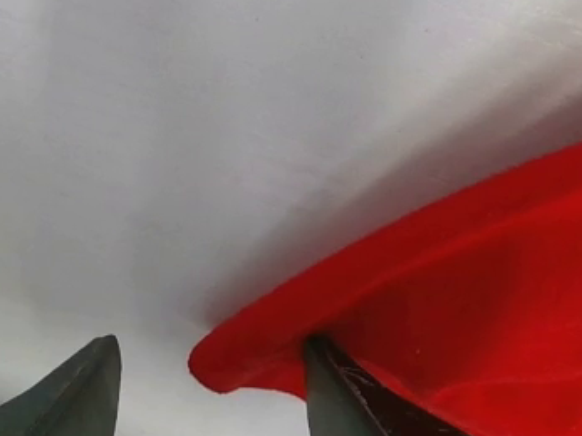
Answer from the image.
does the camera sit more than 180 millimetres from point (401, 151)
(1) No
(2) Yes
(1) No

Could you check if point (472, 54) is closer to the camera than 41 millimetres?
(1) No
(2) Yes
(1) No

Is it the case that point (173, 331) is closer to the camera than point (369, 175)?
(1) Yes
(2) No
(2) No

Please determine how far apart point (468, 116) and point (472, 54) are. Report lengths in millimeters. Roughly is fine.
10 millimetres

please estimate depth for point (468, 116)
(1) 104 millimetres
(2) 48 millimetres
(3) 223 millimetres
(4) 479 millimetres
(1) 104 millimetres

